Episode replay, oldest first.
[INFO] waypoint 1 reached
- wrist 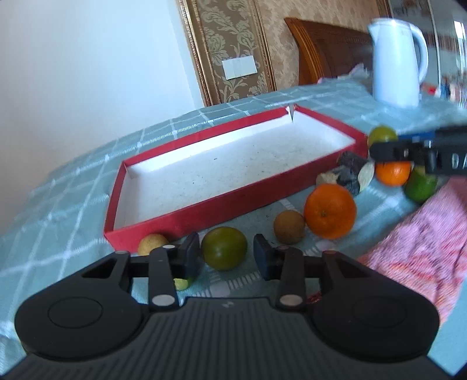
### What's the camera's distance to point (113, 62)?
Approx. 0.659 meters.

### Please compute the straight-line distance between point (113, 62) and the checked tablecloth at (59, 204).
Approx. 0.625 meters.

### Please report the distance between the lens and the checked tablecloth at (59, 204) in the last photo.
Approx. 0.322 meters.

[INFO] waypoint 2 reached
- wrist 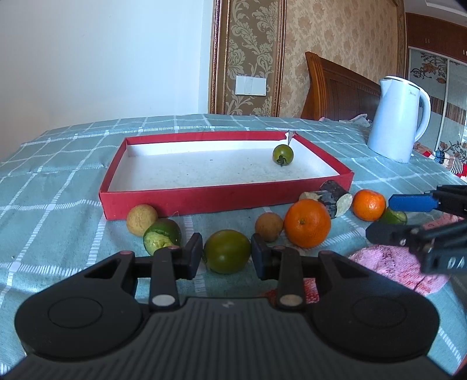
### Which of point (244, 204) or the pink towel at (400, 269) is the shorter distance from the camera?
The pink towel at (400, 269).

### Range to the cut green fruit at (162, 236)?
Approx. 0.153 meters.

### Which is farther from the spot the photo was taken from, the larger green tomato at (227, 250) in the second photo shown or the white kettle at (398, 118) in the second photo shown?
The white kettle.

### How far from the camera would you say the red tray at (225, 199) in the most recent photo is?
Approx. 0.217 meters.

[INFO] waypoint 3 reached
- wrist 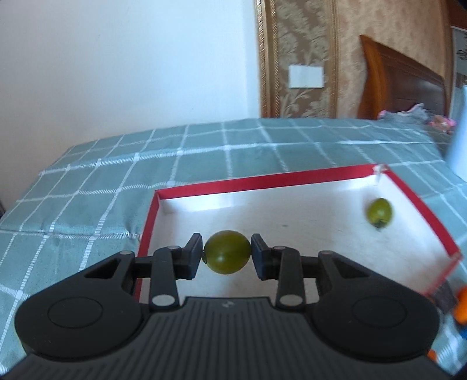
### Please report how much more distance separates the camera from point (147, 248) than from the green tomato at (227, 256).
Approx. 0.049 meters.

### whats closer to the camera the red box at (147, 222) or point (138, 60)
The red box at (147, 222).

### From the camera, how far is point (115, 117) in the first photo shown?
Approx. 0.752 meters.

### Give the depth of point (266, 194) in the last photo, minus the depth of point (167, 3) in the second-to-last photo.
-0.380 meters.

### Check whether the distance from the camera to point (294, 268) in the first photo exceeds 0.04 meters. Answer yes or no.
Yes.

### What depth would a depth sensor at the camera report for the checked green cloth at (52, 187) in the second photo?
Approx. 0.240 meters.

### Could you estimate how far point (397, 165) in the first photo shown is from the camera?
Approx. 0.169 meters.

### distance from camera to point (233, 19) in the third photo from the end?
Approx. 0.758 meters.

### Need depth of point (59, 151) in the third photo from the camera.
Approx. 0.633 meters.

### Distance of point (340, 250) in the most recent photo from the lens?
Approx. 0.190 meters.

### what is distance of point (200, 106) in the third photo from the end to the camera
Approx. 0.868 meters.

